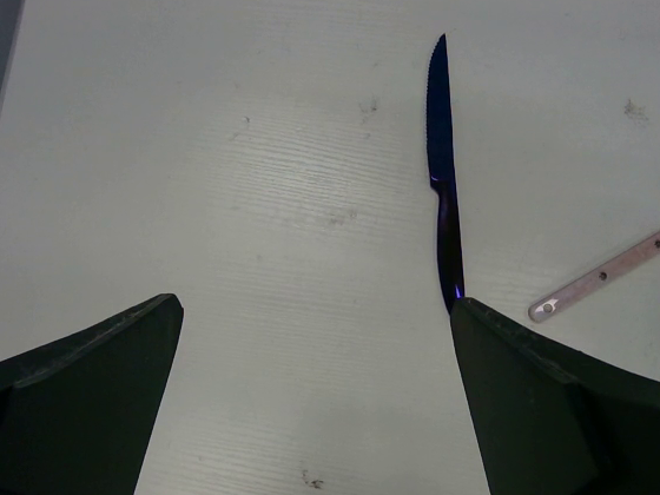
What is the distance between the camera and the surface at (592, 164)? Roughly is fine.
=> ~334 mm.
Range to the surface at (609, 79)? Roughly is fine.
=> ~340 mm.
Estimate how far from the lens the surface at (111, 302) is. Roughly is fine.
=> ~338 mm.
